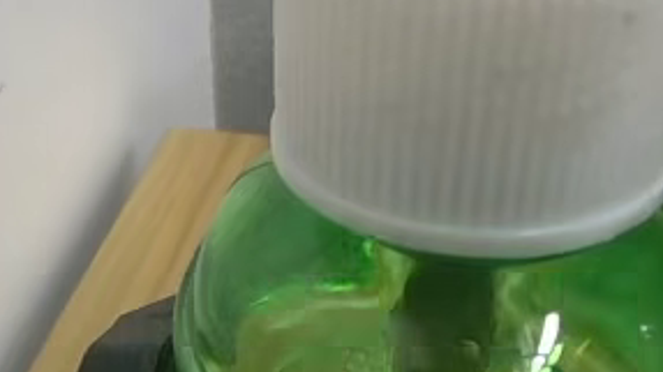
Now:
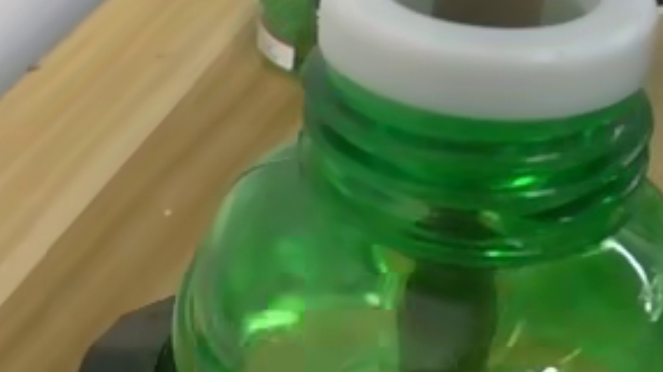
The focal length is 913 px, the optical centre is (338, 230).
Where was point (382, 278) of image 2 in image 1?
moved
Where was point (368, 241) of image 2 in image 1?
moved
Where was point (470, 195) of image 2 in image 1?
moved
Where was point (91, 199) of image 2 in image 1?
out of view
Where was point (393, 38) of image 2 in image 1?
moved
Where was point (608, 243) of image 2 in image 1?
moved
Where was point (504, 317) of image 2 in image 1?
moved
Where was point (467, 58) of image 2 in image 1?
moved
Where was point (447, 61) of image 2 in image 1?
moved
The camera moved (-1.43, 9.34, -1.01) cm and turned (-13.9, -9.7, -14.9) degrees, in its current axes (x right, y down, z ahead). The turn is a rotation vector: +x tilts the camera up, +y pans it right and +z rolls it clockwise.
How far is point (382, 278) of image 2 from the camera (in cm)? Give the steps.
In image 1: it moved, so can't triangulate
Depth by eye: about 6.4 cm
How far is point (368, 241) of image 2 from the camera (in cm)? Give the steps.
In image 1: it moved, so can't triangulate
Depth by eye: about 6.4 cm
